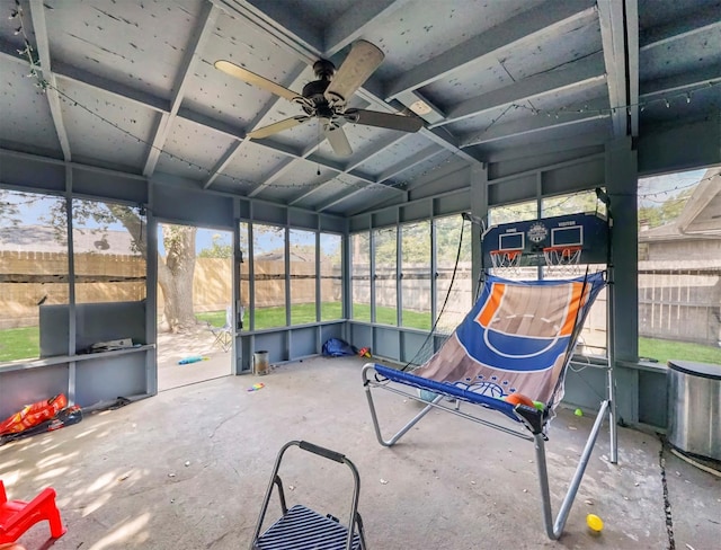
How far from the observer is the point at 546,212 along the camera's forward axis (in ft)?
12.7

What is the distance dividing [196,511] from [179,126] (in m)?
3.51

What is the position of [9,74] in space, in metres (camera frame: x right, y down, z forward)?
(-2.78, -1.58, 2.44)

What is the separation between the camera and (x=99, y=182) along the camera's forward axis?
12.5 ft

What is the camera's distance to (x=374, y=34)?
229 centimetres

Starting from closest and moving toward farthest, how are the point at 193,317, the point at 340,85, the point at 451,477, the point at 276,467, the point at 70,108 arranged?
1. the point at 276,467
2. the point at 340,85
3. the point at 451,477
4. the point at 70,108
5. the point at 193,317

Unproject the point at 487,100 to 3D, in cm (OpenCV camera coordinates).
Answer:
(122, -168, 297)

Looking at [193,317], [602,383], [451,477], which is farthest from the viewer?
[193,317]

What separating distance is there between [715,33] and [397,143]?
2.69 meters

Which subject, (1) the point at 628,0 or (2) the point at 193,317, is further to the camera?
(2) the point at 193,317

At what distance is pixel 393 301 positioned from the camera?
5621 mm

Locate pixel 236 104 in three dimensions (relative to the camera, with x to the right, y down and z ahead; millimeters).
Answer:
(-1213, -1663, 3006)

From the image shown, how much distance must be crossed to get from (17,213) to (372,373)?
474 cm

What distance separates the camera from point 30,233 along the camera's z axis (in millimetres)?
3350

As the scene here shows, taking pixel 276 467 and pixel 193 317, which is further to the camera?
pixel 193 317

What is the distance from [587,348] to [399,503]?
2.88 meters

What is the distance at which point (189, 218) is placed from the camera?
14.9ft

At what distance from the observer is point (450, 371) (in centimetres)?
275

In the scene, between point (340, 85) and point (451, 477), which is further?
point (451, 477)

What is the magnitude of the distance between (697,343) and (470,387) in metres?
2.50

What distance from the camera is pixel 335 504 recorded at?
2113 millimetres

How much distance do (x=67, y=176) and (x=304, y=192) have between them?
297 centimetres

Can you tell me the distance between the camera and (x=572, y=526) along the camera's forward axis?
1.92 m
